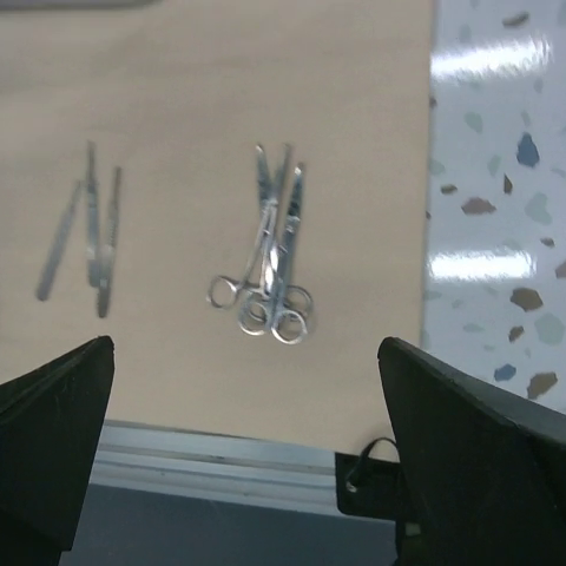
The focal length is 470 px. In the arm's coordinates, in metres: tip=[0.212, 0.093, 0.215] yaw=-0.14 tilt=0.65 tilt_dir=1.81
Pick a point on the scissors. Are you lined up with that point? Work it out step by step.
Scissors: at (276, 317)
Spot straight below the gripper: (327, 239)
Error right in the picture ≈ -0.037 m
Error up in the picture ≈ -0.065 m
Picture right, in the arm's axes = (cos(yaw), sin(yaw)) = (cos(-0.14), sin(-0.14)) = (0.990, -0.140)
Picture up, in the arm's axes = (-sin(yaw), cos(yaw)) = (0.140, 0.990)
Move = error right × picture right + error up × picture up = -0.037 × (0.990, -0.140) + (-0.065) × (0.140, 0.990) = (-0.046, -0.059) m
Target = tip + move = (0.212, 0.093) + (-0.046, -0.059) = (0.166, 0.034) m
Distance to move = √((-0.046)² + (-0.059)²) = 0.075 m
Lined up (within 0.02 m)? 0.075 ≥ 0.02, so no
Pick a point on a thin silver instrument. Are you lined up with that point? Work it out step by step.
Thin silver instrument: at (64, 229)
Spot straight below the gripper: (327, 239)
Error right in the picture ≈ -0.230 m
Error up in the picture ≈ -0.001 m
Picture right, in the arm's axes = (cos(yaw), sin(yaw)) = (cos(-0.14), sin(-0.14)) = (0.990, -0.140)
Picture up, in the arm's axes = (-sin(yaw), cos(yaw)) = (0.140, 0.990)
Move = error right × picture right + error up × picture up = -0.230 × (0.990, -0.140) + (-0.001) × (0.140, 0.990) = (-0.228, 0.031) m
Target = tip + move = (0.212, 0.093) + (-0.228, 0.031) = (-0.016, 0.124) m
Distance to move = √((-0.228)² + 0.031²) = 0.230 m
Lined up (within 0.02 m)? 0.230 ≥ 0.02, so no
